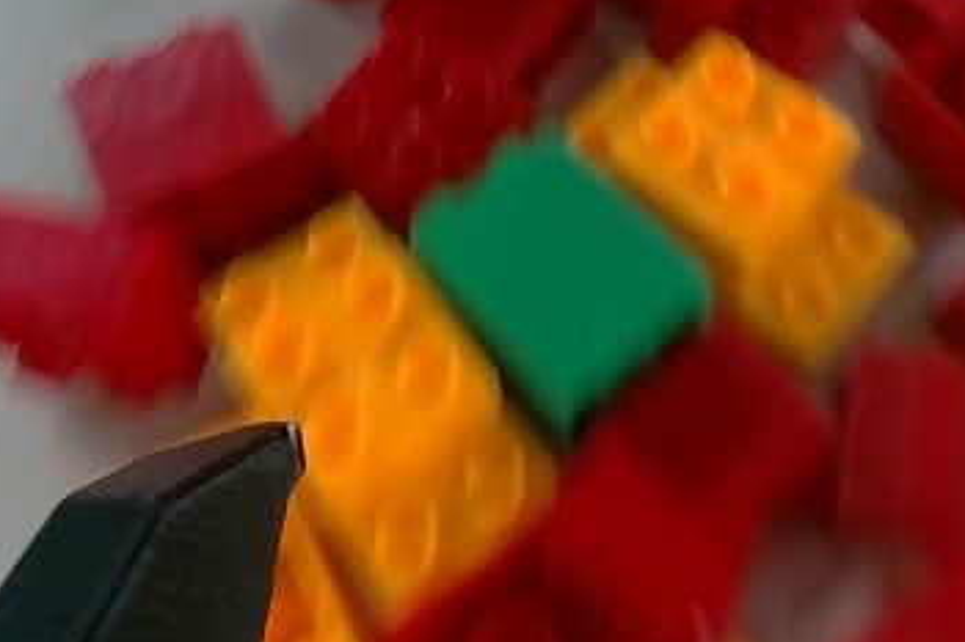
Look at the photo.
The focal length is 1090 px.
camera range to the green block: 6 inches
